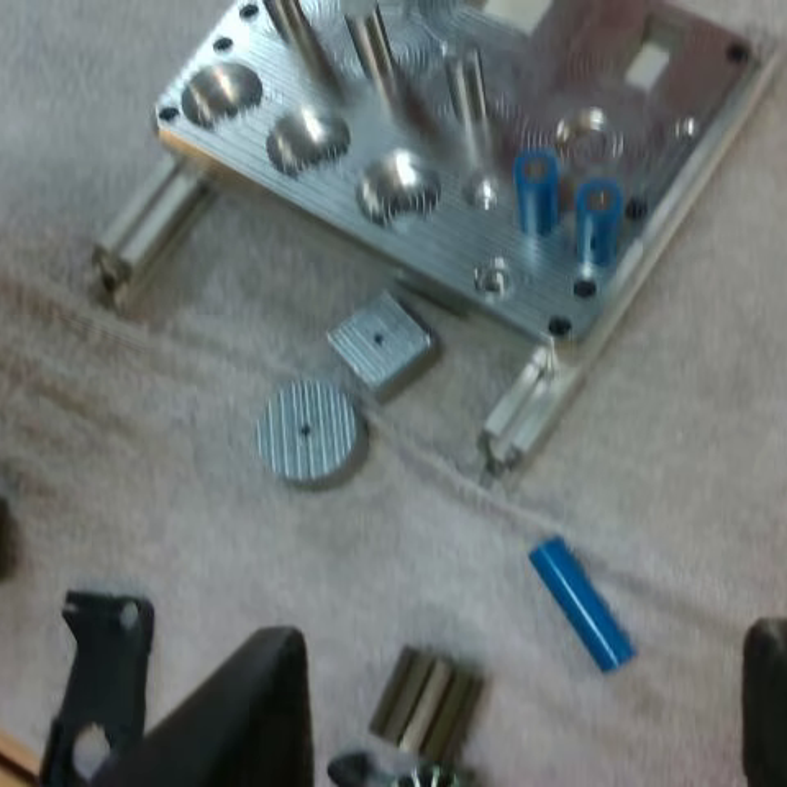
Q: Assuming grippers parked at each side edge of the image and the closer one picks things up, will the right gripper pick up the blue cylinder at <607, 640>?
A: Yes
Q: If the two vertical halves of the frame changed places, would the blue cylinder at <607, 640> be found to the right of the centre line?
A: No
